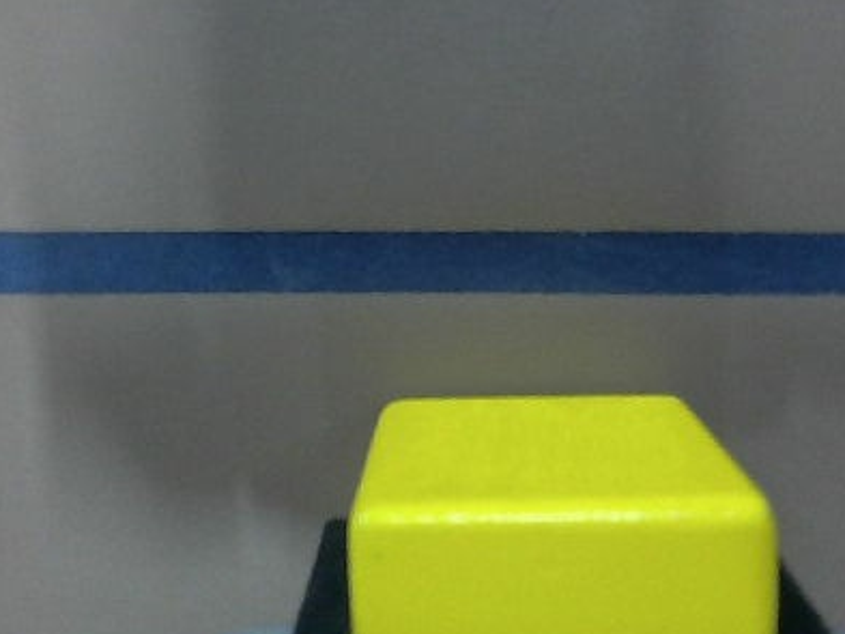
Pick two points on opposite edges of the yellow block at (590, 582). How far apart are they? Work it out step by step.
Physical size ≈ 5.0 cm
Edge pixels: (351, 582), (777, 582)
Size in pixels = 777 - 351 = 426 px
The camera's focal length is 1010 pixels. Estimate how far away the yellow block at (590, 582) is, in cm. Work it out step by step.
Depth = focal length × physical size / size in pixels = 1010 × 5.0 / 426 = 11.9 cm
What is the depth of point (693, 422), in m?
0.15
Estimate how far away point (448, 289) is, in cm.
16.6
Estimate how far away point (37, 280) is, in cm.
16.4
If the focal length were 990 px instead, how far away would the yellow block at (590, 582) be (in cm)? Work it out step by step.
Depth = focal length × physical size / size in pixels = 990 × 5.0 / 426 = 11.6 cm
